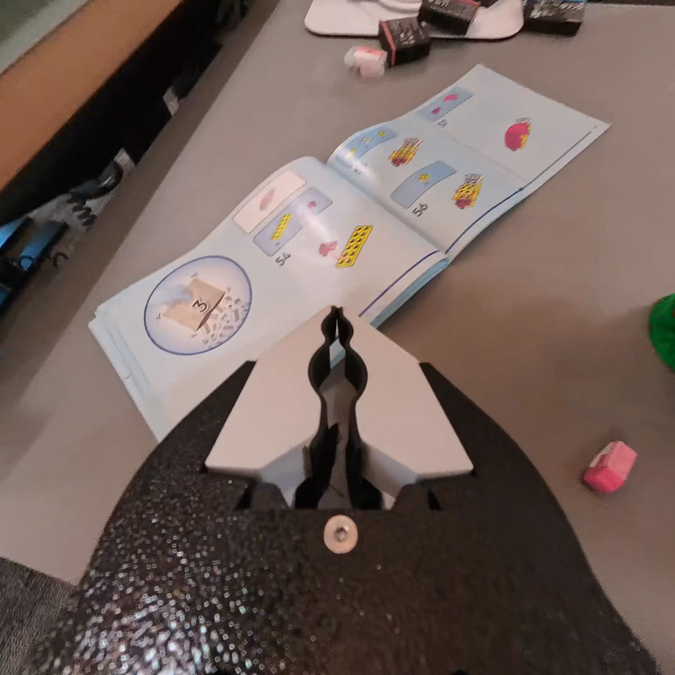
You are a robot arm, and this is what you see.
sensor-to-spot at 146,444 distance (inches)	6
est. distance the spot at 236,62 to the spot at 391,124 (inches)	8
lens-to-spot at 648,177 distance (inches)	8
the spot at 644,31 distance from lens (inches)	11
